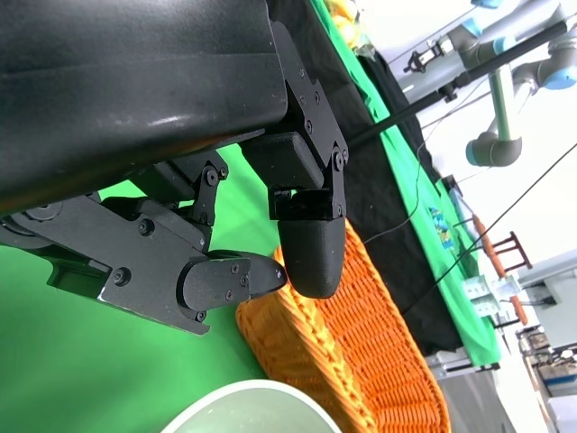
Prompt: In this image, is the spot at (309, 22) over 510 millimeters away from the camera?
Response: Yes

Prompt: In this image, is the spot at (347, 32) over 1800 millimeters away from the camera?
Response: No

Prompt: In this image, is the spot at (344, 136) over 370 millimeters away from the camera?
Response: Yes

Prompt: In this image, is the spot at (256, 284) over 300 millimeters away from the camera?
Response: No

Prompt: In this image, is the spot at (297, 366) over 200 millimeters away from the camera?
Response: Yes

